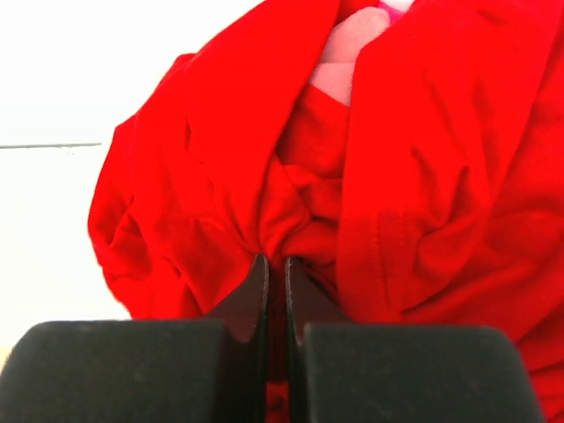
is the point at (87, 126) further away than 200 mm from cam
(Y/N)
Y.
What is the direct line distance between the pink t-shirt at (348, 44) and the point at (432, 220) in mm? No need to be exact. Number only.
68
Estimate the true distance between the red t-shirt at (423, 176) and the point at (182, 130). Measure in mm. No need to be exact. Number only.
87
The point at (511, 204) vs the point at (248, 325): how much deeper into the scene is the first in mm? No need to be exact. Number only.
43
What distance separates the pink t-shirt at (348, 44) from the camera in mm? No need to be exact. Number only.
122
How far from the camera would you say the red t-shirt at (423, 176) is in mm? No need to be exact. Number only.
111
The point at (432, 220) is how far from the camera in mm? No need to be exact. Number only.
110
